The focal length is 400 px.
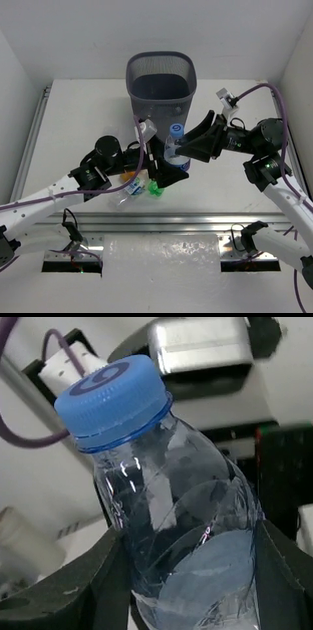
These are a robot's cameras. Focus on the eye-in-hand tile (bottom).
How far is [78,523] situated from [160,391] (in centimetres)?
104.1

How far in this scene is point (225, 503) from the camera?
0.125m

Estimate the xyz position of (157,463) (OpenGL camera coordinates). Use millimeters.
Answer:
(0, 3, -122)

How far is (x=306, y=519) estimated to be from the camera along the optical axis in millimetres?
657

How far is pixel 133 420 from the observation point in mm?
117

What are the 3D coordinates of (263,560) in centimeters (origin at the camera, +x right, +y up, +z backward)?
(3.2, -2.6, -11.5)

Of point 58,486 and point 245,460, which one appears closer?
point 245,460

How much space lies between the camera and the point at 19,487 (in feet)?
3.532

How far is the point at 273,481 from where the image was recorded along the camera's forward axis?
0.708ft

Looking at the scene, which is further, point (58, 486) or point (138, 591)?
point (58, 486)

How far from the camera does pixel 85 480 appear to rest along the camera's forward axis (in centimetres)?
103.2

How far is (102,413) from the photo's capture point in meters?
0.114

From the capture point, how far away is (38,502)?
1.101 metres

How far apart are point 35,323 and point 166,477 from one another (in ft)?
2.597

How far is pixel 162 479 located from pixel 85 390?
0.034 m

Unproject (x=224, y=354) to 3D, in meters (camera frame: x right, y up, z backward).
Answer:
(0.029, 0.052, -0.168)

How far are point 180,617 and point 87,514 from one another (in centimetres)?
99.6

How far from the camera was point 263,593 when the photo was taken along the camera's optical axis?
11.7 cm

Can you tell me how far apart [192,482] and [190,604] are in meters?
0.041

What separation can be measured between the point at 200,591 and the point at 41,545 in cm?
92.0

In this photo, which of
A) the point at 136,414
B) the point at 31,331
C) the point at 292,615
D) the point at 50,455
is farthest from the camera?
the point at 50,455

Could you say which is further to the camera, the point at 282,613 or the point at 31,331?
the point at 31,331

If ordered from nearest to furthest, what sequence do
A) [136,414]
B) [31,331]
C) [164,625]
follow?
[136,414], [164,625], [31,331]
